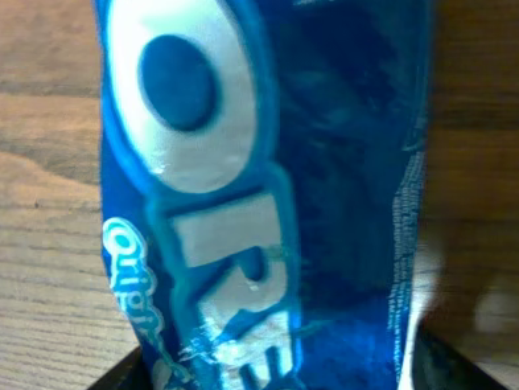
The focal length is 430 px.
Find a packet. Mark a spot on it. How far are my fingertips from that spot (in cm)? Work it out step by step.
Where the fingertips would meet: at (275, 375), depth ≈ 9.5 cm
Packet: at (263, 86), depth ≈ 6.4 cm
Ahead = object depth − fingertip depth = 6.4 − 9.5 = -3.1 cm
Right of the fingertips ≈ -0.2 cm
Down from the fingertips ≈ -5.4 cm
Total distance = √(ahead² + right² + down²) = √((-3.1)² + (-0.2)² + (-5.4)²) = 6.2 cm
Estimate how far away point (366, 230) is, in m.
0.073
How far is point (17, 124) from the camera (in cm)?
10.3
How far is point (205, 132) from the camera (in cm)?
6.7
